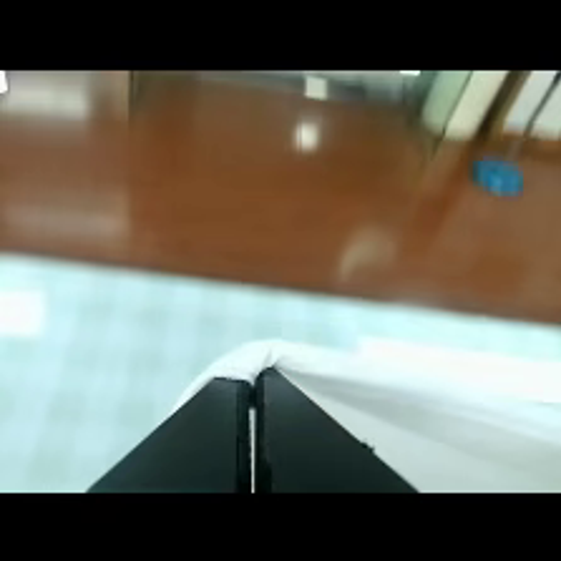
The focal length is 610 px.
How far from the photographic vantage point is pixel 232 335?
813mm

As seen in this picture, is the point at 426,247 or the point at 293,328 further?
the point at 426,247

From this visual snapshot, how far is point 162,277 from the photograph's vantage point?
857 mm

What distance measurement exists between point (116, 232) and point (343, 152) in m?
0.49

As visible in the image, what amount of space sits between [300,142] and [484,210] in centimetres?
36.5

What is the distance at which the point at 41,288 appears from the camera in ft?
2.63

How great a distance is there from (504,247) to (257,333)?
496 mm

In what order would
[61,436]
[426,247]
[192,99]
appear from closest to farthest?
[61,436]
[426,247]
[192,99]

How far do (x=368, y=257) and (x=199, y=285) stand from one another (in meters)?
0.28

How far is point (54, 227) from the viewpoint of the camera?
0.88 m

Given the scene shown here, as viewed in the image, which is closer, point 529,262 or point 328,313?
point 328,313

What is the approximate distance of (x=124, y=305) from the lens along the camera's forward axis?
80.7cm

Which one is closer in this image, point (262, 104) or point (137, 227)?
point (137, 227)

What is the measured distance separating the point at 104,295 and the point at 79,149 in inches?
13.35

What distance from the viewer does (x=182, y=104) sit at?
118.4 cm

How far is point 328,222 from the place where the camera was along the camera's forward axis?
1.02 m

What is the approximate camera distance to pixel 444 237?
1047 millimetres

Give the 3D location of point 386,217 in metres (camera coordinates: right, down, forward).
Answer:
(0.183, -0.109, 1.056)

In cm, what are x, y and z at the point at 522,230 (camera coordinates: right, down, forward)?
(43.4, -9.1, 110.3)

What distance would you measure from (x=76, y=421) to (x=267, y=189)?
0.53 metres

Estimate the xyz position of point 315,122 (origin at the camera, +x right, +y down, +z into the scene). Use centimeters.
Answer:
(7.1, -32.0, 123.0)

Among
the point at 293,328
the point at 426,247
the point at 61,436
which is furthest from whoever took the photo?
the point at 426,247

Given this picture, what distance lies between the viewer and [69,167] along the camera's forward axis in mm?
988
